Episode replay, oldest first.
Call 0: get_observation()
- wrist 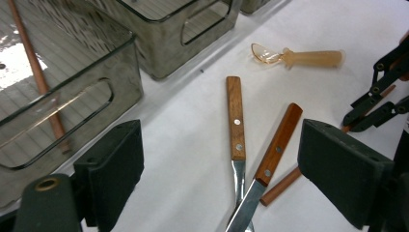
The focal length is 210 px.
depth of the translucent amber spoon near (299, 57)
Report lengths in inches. about 10.6 inches
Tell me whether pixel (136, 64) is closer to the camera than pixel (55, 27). yep
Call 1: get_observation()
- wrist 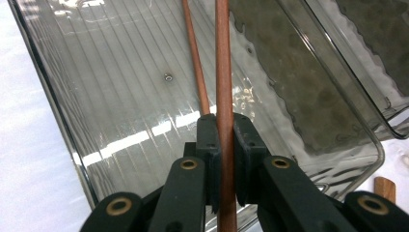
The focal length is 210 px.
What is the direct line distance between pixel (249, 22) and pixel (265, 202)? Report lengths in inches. about 6.2 inches
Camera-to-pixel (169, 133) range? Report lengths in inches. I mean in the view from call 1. about 6.8 inches
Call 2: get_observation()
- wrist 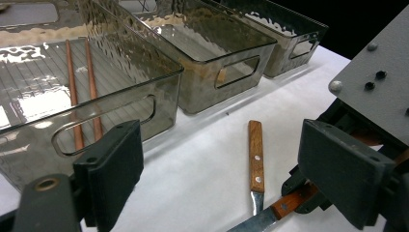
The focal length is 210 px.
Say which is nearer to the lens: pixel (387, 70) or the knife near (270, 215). pixel (387, 70)
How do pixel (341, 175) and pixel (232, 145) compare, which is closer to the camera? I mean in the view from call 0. pixel (341, 175)
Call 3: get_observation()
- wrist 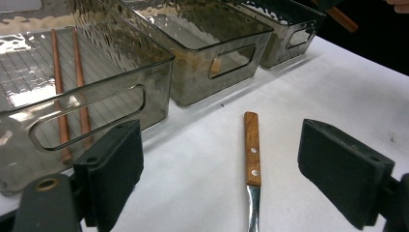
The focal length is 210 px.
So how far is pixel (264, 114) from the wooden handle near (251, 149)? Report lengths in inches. about 3.0 inches
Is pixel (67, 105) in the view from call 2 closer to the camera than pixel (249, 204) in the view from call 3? nope
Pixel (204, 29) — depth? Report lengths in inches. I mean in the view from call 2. about 15.7 inches
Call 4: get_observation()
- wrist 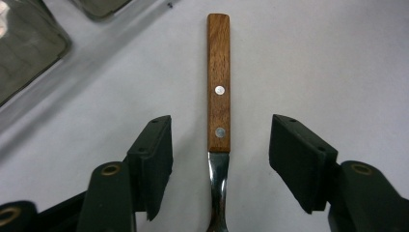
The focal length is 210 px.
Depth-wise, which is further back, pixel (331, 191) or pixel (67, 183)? pixel (67, 183)
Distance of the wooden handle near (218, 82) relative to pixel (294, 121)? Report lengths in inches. about 2.2 inches
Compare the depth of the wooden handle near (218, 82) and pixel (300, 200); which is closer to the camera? pixel (300, 200)
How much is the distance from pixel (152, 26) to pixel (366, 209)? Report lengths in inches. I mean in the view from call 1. about 8.2 inches
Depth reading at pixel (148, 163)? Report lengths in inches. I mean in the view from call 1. about 6.3 inches
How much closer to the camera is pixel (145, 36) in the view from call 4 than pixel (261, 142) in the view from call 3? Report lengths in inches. 3.5 inches
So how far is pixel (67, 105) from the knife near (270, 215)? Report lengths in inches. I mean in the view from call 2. about 9.5 inches
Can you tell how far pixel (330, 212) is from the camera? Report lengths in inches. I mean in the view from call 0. about 7.3 inches
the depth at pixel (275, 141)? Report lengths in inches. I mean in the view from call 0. about 7.9 inches
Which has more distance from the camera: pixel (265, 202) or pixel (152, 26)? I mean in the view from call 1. pixel (152, 26)
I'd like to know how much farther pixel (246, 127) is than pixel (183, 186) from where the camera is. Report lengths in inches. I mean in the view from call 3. about 2.1 inches
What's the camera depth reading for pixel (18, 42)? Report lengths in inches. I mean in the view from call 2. about 12.1 inches
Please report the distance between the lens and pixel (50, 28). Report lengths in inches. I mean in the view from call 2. about 12.7 inches
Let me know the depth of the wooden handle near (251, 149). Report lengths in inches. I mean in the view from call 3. about 8.3 inches
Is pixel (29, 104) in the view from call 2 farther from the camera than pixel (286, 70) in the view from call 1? yep
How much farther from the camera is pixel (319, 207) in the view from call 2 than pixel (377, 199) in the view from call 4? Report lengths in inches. 5.8 inches
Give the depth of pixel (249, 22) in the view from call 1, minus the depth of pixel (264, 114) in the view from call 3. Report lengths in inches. -3.6 inches
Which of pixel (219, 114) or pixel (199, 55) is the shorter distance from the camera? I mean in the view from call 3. pixel (199, 55)
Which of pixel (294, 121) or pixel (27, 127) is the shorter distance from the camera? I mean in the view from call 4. pixel (294, 121)
